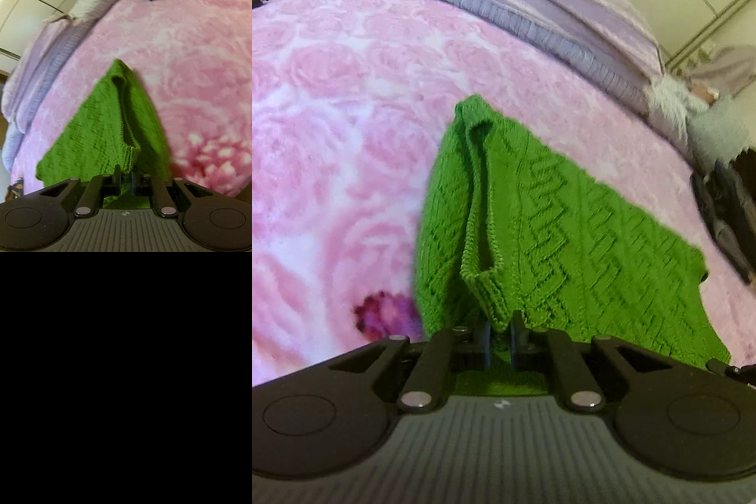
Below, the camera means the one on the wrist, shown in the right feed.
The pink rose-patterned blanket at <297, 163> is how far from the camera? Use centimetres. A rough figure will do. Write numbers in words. Eighteen centimetres
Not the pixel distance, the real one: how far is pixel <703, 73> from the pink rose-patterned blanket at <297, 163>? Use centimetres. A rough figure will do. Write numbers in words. Two hundred twelve centimetres
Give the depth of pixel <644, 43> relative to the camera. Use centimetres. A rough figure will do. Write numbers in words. Fifty-four centimetres
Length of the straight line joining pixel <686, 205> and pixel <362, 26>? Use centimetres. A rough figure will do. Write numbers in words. Eighty-two centimetres
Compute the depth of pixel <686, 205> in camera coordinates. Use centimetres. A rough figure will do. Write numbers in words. Sixty-five centimetres
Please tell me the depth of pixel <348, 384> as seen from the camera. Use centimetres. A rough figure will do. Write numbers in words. Six centimetres
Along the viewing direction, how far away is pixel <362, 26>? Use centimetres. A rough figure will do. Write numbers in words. Thirty-two centimetres
